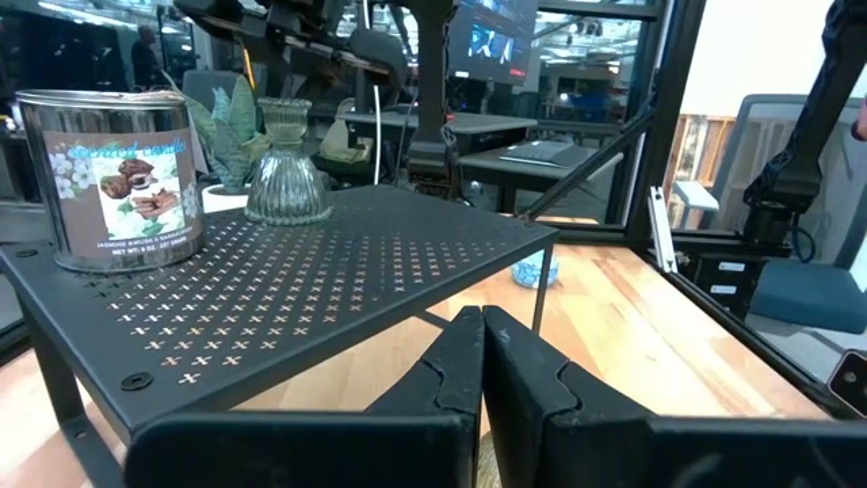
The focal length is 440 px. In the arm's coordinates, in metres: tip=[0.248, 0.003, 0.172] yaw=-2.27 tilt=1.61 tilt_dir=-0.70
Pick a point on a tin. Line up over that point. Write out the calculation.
Tin: at (121, 176)
Spot straight below the gripper: below the image
Offset right in the image ≈ -0.174 m
Offset up in the image ≈ 0.126 m
Image right, in the arm's axes = (cos(yaw), sin(yaw)) = (cos(-2.27), sin(-2.27)) = (-0.644, -0.765)
Image up, in the arm's axes = (-sin(yaw), cos(yaw)) = (0.765, -0.644)
Move = offset right × image right + offset up × image up = -0.174 × (-0.644, -0.765) + 0.126 × (0.765, -0.644) = (0.208, 0.052) m
Goal = tip + move = (0.248, 0.003) + (0.208, 0.052) = (0.456, 0.055) m
Distance to move = √(0.208² + 0.052²) = 0.214 m
Lined up before the move (within 0.02 m)? 0.214 ≥ 0.02, so no
